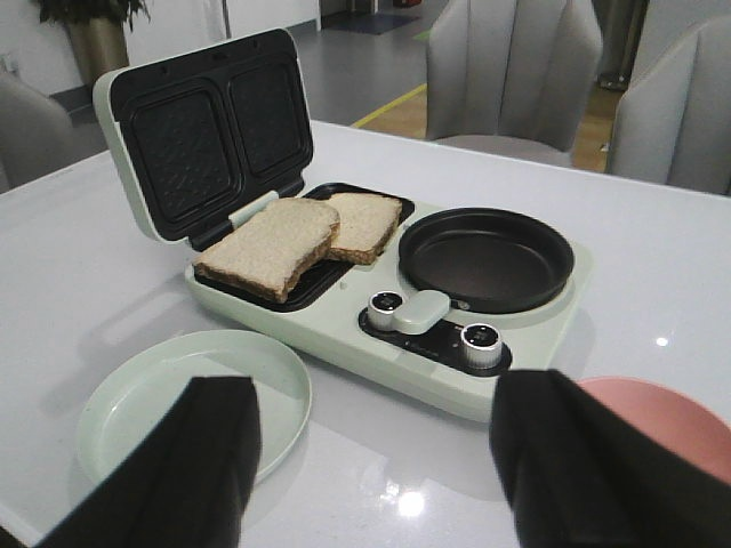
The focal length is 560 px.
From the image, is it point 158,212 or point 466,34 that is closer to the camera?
point 158,212

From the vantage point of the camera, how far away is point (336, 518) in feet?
1.303

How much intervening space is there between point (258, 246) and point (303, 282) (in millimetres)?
58

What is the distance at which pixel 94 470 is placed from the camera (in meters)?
0.425

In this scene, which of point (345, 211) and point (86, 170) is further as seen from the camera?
point (86, 170)

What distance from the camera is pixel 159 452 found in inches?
3.32

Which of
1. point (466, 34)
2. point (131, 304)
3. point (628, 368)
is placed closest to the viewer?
point (628, 368)

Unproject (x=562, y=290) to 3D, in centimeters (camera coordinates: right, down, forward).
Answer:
(18.2, 2.7, 51.3)

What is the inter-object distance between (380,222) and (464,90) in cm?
127.2

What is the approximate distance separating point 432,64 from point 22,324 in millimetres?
1384

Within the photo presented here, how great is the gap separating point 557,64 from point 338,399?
4.703 feet

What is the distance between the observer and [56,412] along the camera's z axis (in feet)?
1.597

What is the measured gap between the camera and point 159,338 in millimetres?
564

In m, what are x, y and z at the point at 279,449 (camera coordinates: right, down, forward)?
(-0.064, 0.146, 0.437)

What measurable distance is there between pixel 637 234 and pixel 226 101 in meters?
0.520

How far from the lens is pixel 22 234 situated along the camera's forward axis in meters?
0.744

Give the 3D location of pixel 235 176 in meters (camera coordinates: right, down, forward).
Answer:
(-0.139, -0.093, 0.618)

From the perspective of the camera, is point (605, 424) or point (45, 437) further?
point (45, 437)

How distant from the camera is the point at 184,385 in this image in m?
0.507

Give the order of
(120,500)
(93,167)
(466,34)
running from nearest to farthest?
1. (120,500)
2. (93,167)
3. (466,34)

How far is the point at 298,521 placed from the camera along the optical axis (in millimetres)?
396

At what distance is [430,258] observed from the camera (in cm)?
57.0
